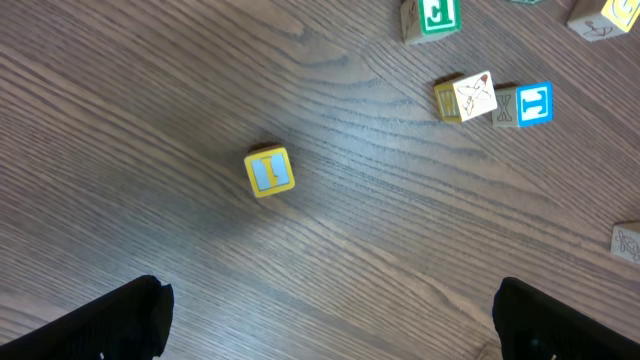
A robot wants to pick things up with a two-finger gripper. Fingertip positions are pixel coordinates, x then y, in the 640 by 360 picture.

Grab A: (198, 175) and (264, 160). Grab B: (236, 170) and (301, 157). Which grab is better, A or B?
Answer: B

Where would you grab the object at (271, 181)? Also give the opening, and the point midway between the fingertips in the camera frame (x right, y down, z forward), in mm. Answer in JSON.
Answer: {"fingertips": [[237, 176], [302, 158]], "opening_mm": 51, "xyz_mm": [-39, -11, 249]}

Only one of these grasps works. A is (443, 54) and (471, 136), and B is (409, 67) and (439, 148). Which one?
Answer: A

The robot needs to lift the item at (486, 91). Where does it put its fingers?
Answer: [[442, 144], [472, 50]]

